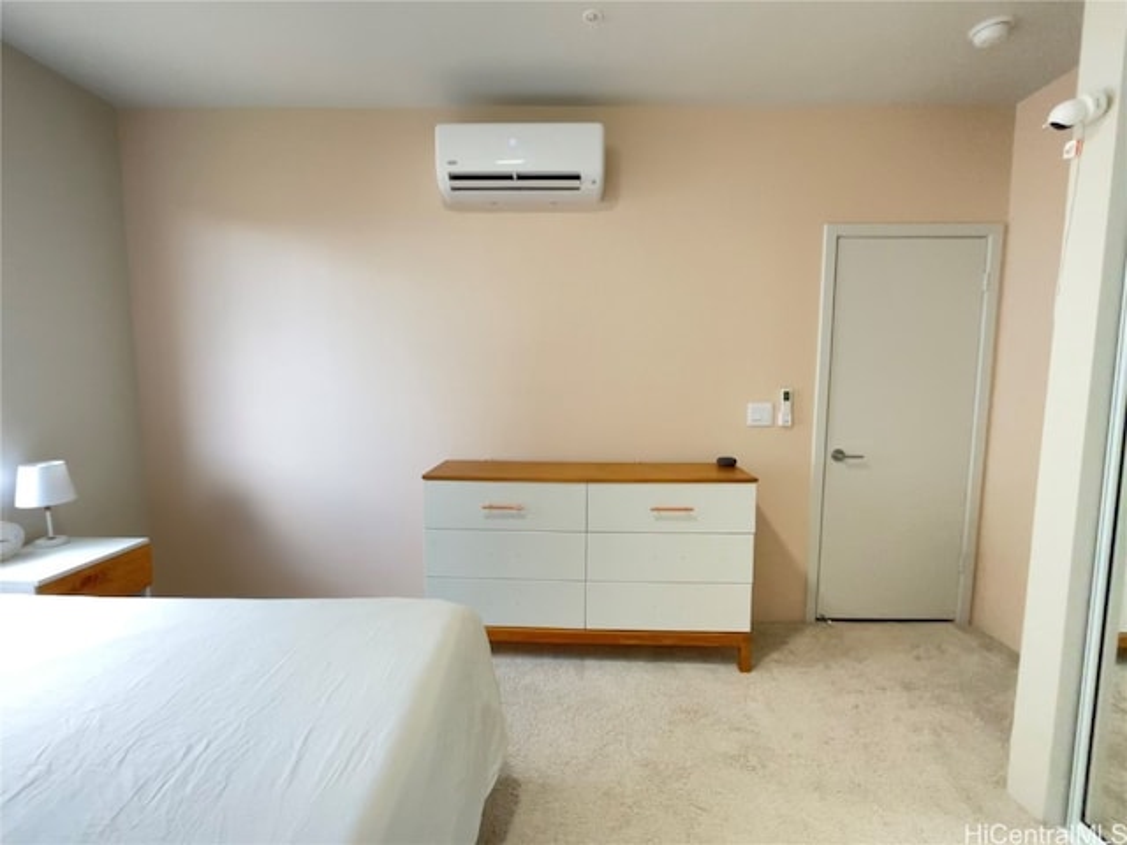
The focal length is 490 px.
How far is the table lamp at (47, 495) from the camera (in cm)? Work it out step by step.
Edge pixels: (46, 460), (46, 547)
True span ≈ 35.1 cm
Apparent span = 547 − 460 = 87 px
Depth = focal length × true span ÷ apparent span = 490 × 35.1 ÷ 87 = 197.7 cm
